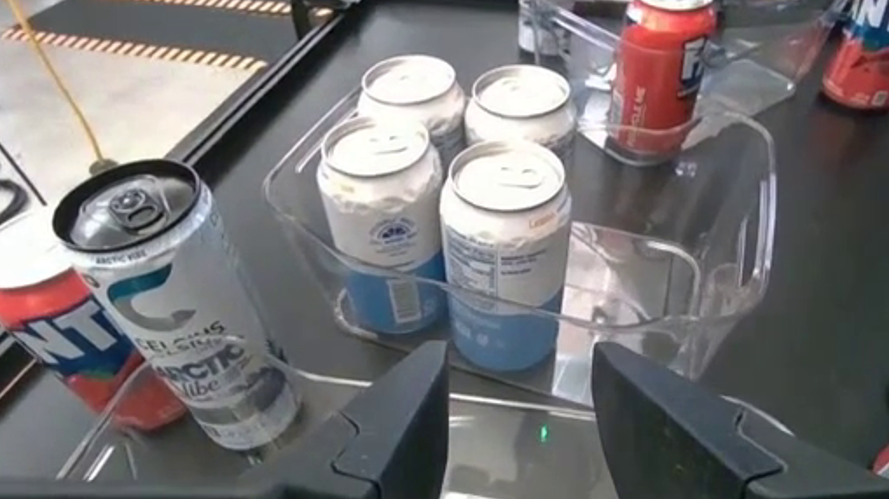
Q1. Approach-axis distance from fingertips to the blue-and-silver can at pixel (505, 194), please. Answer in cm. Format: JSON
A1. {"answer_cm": 16.2}

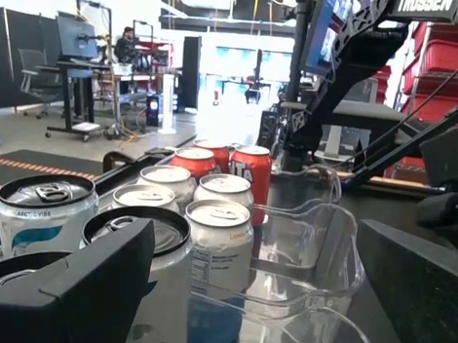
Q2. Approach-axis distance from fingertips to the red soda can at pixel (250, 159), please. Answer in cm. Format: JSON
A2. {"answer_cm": 36.5}

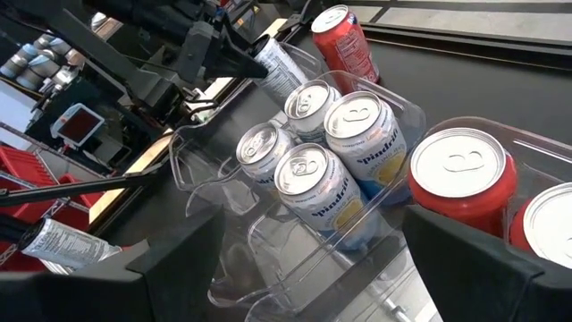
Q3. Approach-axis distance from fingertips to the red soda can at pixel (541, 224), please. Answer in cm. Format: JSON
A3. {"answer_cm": 3.0}

